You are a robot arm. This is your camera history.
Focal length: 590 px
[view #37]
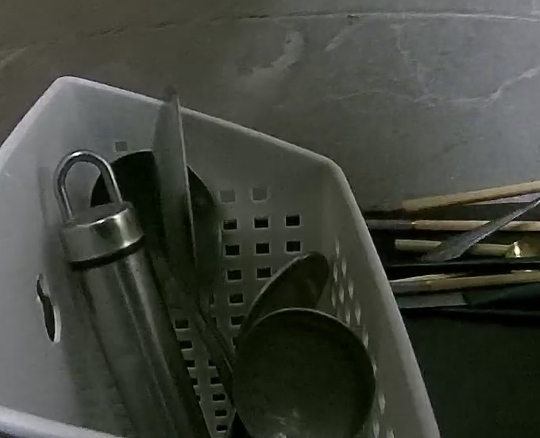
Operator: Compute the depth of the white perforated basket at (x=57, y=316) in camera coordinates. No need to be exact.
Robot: Approx. 130 millimeters
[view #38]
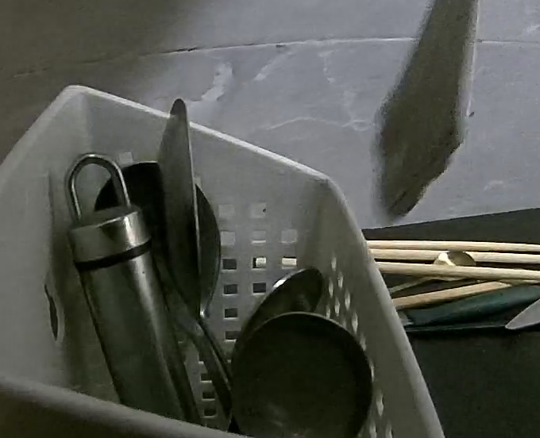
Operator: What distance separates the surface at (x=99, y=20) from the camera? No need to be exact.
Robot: Approx. 318 millimeters
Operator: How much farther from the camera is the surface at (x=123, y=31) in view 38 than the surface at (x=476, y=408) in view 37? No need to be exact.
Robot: 59 millimeters
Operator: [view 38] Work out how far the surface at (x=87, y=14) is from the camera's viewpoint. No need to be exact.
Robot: Approx. 314 millimeters
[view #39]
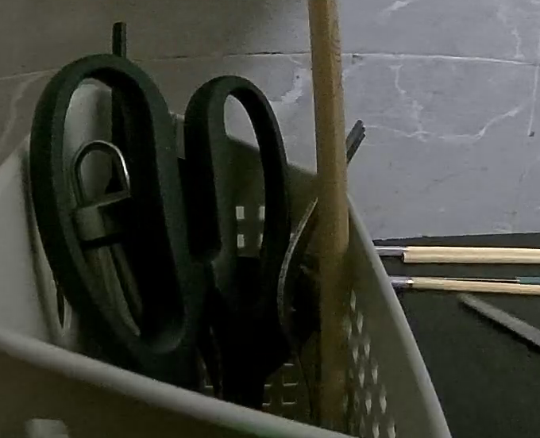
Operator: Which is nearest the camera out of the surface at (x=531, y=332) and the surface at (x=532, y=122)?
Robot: The surface at (x=531, y=332)
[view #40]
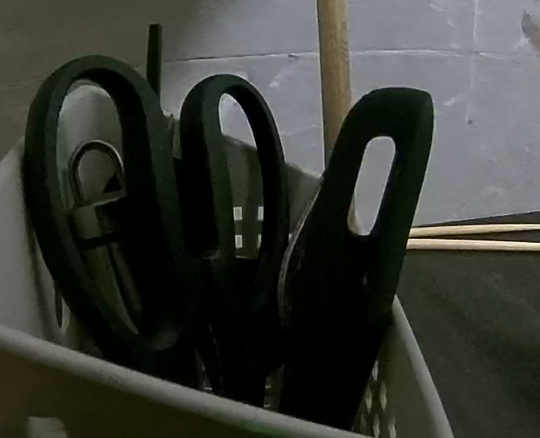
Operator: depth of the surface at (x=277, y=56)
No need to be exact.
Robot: Approx. 391 millimeters
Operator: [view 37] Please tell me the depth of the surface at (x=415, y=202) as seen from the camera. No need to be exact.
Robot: Approx. 420 millimeters
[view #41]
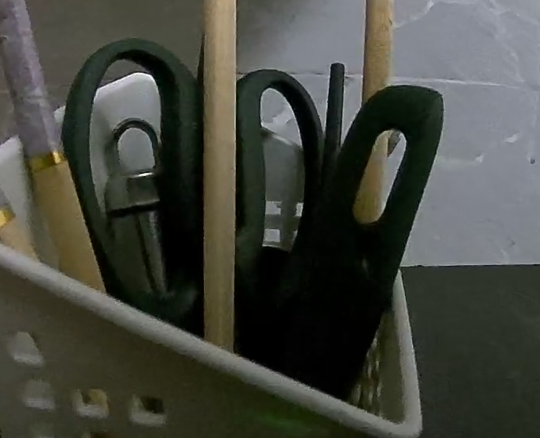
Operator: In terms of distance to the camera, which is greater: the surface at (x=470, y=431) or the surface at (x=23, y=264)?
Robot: The surface at (x=470, y=431)
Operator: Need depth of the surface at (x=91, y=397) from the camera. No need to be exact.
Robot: Approx. 93 millimeters
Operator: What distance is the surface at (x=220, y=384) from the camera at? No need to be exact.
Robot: Approx. 84 millimeters
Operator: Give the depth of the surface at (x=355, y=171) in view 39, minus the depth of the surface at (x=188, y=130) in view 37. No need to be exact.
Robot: 262 millimeters
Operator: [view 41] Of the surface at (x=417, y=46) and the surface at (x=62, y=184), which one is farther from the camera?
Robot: The surface at (x=417, y=46)
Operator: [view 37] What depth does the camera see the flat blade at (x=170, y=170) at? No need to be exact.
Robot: Approx. 161 millimeters
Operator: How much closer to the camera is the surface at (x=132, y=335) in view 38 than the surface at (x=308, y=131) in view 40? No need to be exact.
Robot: 285 millimeters
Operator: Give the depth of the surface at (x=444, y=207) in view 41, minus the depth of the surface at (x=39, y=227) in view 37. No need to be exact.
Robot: 307 millimeters
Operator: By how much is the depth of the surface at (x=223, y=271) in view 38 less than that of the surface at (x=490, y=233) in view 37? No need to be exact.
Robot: 195 millimeters
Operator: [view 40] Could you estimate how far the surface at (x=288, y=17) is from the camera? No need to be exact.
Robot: Approx. 381 millimeters
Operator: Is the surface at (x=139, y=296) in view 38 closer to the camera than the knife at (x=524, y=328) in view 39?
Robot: Yep
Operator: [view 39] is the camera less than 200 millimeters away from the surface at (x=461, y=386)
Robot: Nope
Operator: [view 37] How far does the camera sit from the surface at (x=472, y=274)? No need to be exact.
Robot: Approx. 348 millimeters
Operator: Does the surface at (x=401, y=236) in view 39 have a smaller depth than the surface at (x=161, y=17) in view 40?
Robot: Nope
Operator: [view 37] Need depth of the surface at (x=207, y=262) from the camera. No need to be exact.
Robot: Approx. 176 millimeters
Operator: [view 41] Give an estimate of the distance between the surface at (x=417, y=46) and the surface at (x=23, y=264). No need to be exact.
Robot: Approx. 358 millimeters
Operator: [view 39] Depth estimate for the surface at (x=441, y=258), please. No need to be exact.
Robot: Approx. 427 millimeters
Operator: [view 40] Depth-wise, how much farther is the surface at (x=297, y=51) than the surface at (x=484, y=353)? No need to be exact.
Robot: Approx. 59 millimeters
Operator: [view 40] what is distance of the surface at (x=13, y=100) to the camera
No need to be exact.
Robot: Approx. 348 millimeters
